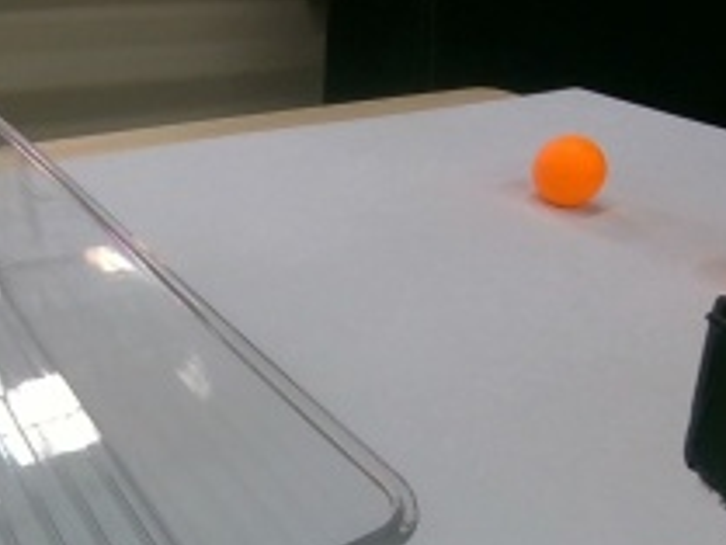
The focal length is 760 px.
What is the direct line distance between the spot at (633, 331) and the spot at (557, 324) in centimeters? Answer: 3.2 cm
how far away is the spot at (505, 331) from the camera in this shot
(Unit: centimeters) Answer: 31.7 cm
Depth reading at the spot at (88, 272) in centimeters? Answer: 20.4 cm
